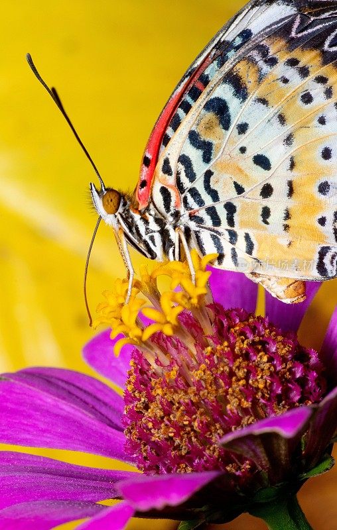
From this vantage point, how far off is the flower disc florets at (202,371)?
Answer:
0.078 m
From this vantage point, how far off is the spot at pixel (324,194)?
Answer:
0.083 m
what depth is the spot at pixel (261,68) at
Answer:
0.082 m
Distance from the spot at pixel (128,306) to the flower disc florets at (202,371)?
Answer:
0.009 m
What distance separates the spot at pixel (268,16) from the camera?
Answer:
0.082 m
